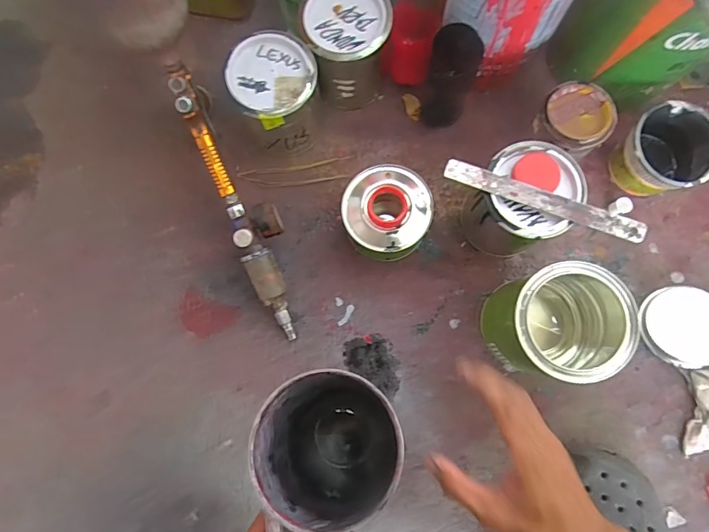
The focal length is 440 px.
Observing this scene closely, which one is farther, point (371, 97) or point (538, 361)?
point (371, 97)

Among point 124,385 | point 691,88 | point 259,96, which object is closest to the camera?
point 259,96

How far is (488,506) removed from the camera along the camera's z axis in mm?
348

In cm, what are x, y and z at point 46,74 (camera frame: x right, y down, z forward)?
(-43.4, -27.0, 61.6)

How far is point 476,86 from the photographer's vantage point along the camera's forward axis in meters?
0.564

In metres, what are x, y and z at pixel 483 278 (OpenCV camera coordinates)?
(0.159, 0.015, 0.537)

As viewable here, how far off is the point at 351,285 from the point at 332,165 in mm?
160

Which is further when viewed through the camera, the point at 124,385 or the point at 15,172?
the point at 15,172

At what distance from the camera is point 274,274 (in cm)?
51.1

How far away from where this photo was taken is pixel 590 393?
51.2 centimetres

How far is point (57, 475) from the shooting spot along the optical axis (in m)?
0.508

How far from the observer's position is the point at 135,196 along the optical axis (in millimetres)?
581

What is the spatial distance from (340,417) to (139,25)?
412 millimetres

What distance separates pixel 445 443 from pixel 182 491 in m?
0.306

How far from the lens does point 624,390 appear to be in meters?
0.512

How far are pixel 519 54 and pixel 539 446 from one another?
16.87 inches

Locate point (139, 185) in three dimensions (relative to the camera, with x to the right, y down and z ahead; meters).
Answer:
(-0.286, -0.107, 0.581)

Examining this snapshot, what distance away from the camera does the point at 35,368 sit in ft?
1.752

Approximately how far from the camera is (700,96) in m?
0.579

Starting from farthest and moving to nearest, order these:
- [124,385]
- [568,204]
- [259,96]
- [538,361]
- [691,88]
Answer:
[691,88] → [124,385] → [259,96] → [568,204] → [538,361]

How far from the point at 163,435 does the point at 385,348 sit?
0.277 m

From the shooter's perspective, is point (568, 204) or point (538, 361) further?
point (568, 204)

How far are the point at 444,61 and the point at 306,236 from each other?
0.846ft
